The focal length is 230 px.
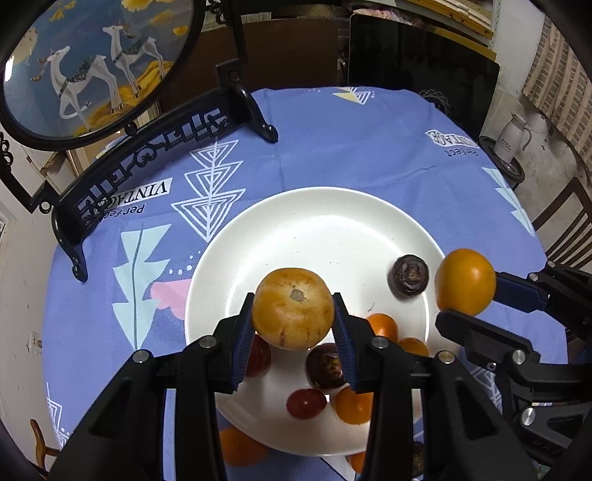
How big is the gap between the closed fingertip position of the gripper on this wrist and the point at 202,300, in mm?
100

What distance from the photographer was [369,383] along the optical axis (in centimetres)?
6.2

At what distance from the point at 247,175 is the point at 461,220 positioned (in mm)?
307

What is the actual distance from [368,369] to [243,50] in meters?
0.393

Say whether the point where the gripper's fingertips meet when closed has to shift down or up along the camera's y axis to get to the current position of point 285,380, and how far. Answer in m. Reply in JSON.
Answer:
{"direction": "down", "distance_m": 0.085}

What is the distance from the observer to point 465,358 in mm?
168

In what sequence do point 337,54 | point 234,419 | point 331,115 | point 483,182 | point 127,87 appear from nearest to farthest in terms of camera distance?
point 234,419 < point 127,87 < point 483,182 < point 331,115 < point 337,54

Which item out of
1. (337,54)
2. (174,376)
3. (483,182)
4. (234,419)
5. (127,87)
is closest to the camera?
(174,376)

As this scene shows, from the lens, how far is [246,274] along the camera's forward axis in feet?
0.720

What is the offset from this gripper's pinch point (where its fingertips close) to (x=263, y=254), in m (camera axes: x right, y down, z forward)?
(-0.029, -0.023, 0.099)

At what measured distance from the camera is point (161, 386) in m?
0.060

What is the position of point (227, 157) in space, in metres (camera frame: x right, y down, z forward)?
(-0.102, -0.133, 0.326)

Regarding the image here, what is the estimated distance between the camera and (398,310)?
199 millimetres

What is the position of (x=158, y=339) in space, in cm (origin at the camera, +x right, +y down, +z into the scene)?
(-14.2, 10.2, 19.6)

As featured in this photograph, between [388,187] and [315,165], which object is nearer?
[388,187]

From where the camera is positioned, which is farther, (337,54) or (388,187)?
(337,54)

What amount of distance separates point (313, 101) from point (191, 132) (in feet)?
0.825

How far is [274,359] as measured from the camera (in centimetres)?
18.2

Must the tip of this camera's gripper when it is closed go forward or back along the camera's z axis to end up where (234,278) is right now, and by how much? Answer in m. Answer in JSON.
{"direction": "forward", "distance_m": 0.083}

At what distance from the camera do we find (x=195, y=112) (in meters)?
0.281

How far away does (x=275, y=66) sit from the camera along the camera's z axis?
2.504 ft

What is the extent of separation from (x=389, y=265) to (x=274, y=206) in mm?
134

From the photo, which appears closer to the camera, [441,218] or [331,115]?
[441,218]

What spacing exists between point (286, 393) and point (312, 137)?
1.151 feet

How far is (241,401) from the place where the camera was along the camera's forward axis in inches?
6.03

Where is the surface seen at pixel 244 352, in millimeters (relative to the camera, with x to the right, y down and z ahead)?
(-20, 44, 84)
